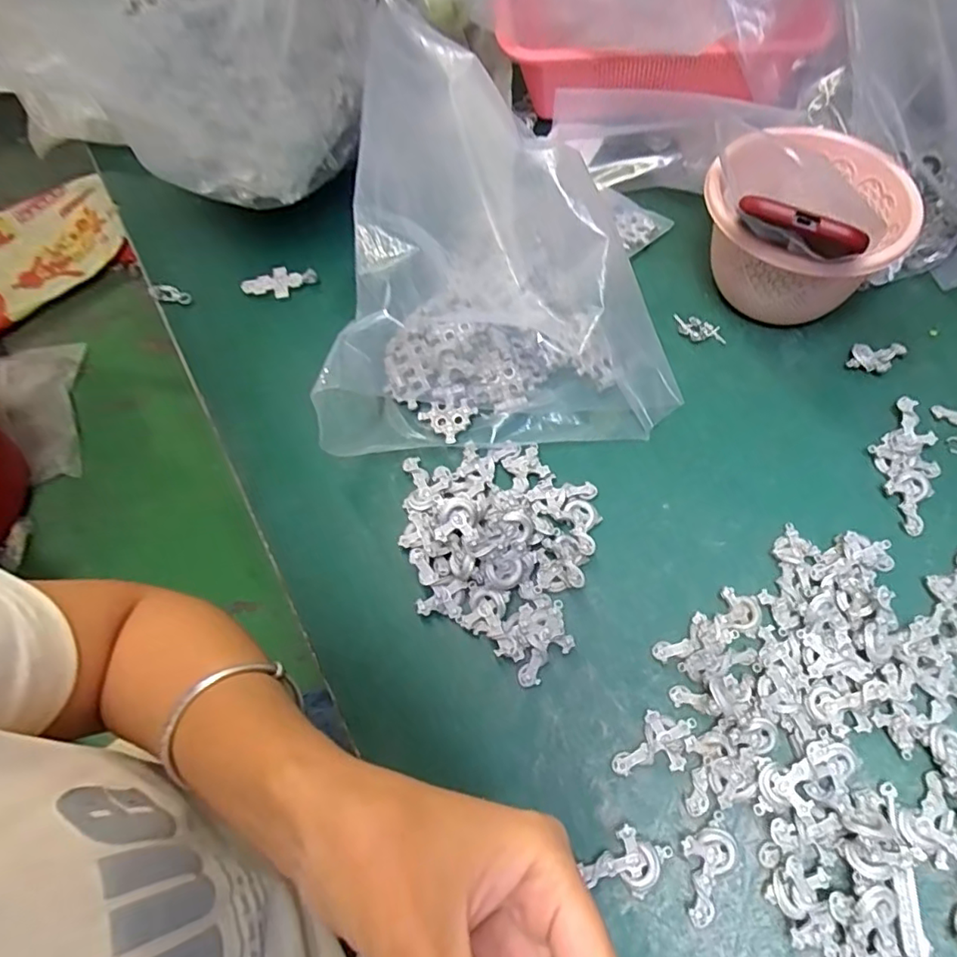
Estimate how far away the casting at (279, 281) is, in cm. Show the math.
Endpoints: (247, 296), (312, 269)
Physical size ~ 5.8 cm
Apparent size = sqrt((312 - 247)**2 + (296 - 269)**2) = 70 px
Focal length ~ 580 px
Distance from the camera = focal length * physical size / apparent size = 580 * 5.8 / 70 = 48.1 cm
